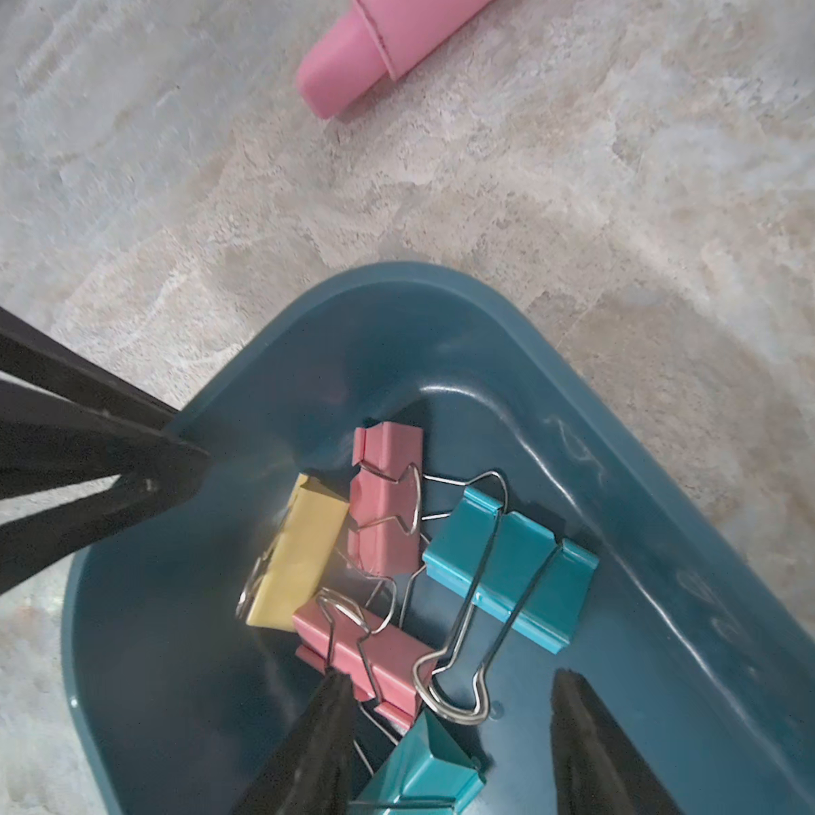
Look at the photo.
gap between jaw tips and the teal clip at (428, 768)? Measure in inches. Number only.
2.8
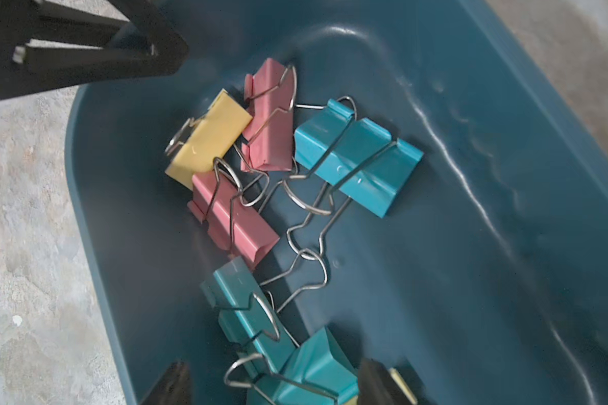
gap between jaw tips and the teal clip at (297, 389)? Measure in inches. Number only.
2.8
